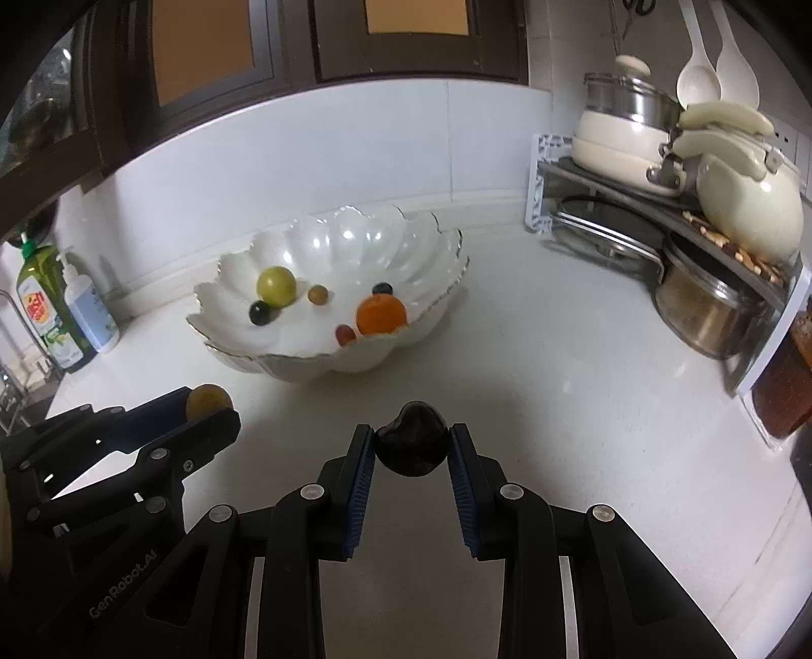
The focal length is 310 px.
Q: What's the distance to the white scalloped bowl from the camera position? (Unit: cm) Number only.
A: 38.7
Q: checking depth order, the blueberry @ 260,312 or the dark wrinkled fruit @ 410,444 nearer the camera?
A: dark wrinkled fruit
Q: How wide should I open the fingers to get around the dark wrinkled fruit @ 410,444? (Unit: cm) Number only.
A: 2.8
